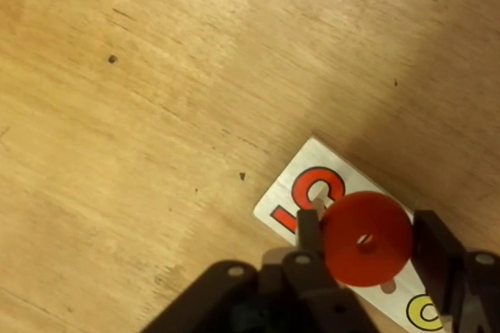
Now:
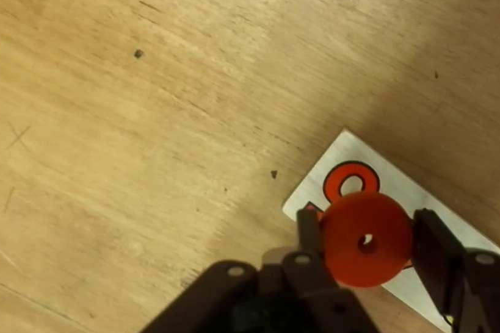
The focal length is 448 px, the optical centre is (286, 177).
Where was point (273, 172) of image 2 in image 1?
[242, 174]
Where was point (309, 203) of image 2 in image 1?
[278, 206]
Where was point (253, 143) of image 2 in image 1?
[222, 146]
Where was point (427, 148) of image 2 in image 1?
[387, 152]
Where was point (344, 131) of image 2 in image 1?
[311, 138]
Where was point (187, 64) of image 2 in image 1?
[158, 69]
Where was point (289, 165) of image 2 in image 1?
[256, 167]
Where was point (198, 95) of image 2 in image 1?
[169, 99]
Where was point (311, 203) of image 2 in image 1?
[280, 206]
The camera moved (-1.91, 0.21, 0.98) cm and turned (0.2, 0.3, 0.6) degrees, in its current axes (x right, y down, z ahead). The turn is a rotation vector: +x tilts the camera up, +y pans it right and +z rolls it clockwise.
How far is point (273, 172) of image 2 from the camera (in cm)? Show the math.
Same point in image 1: (242, 174)
Lens distortion: small
With the camera's turn undone = (242, 174) rotated by (-0.2, -0.3, -0.6) degrees = (240, 176)
Parallax in x = 240 - 273 = -33 px
Pixels from centre = 240 - 286 = -46 px
Depth = (focal length · move right - pixels from centre · move ahead) / parallax = (448 · (-1.91) - (-46) · 0.98) / (-33) = (-855.68 - (-45.08)) / (-33) = -810.6 / (-33) = 24.6 cm
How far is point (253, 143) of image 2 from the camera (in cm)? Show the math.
Same point in image 1: (222, 146)
Lens distortion: small
With the camera's turn undone = (222, 146) rotated by (-0.2, -0.3, -0.6) degrees = (219, 148)
Parallax in x = 219 - 253 = -34 px
Pixels from centre = 219 - 286 = -67 px
Depth = (focal length · move right - pixels from centre · move ahead) / parallax = (448 · (-1.91) - (-67) · 0.98) / (-34) = (-855.68 - (-65.66)) / (-34) = -790.02 / (-34) = 23.2 cm
